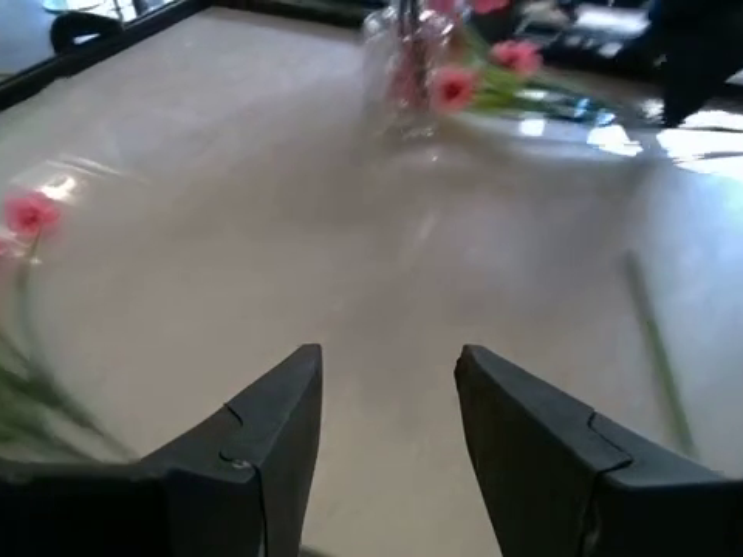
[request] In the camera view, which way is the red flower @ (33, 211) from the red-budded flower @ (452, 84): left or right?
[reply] left
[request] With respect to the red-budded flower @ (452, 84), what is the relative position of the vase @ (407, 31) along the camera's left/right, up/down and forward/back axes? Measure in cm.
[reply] left: 4.3 / up: 2.0 / back: 4.5
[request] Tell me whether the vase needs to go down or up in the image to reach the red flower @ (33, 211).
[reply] down
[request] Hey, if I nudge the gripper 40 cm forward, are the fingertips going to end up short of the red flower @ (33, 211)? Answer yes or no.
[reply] No.
